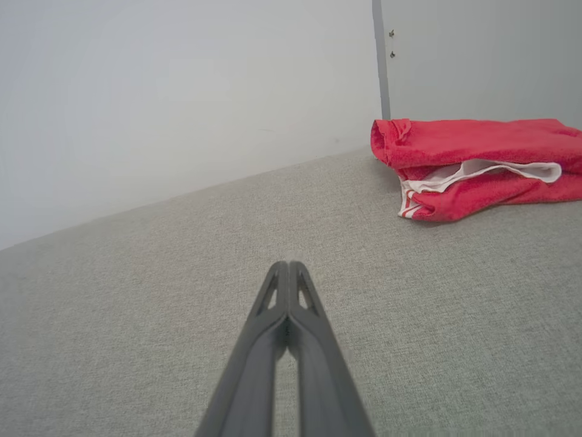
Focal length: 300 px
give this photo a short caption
folded red fabric on a grey surface
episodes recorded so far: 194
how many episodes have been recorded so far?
194 episodes have been recorded so far.
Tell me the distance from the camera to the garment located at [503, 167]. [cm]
26.0 cm.
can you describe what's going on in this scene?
a grey gripper points out over a speckled grey surface that's mostly empty. a folded red cloth item with some white trim sits at the upper right, and pale panels stand along the back.
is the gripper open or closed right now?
it's closed, with the finger tips together.
